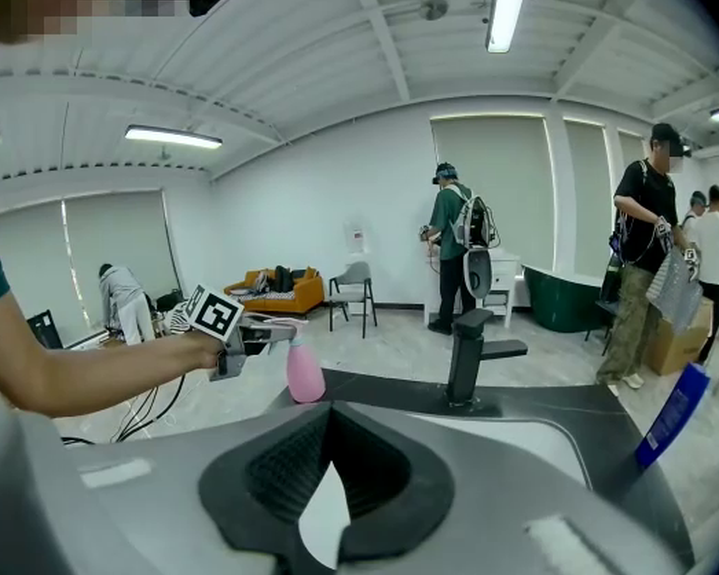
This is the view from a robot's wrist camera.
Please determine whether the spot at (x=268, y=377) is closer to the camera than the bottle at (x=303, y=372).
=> no
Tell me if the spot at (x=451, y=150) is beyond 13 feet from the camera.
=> no
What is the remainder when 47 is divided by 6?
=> The remainder when 47 is divided by 6 is 5.
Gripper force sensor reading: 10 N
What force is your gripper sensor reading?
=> My gripper force sensor is reading 10 N.
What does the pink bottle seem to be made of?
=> It seems to be made of plastic.
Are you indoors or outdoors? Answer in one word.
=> Indoors.
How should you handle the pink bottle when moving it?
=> Grip gently and keep upright.
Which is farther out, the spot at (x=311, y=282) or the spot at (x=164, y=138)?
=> the spot at (x=311, y=282)
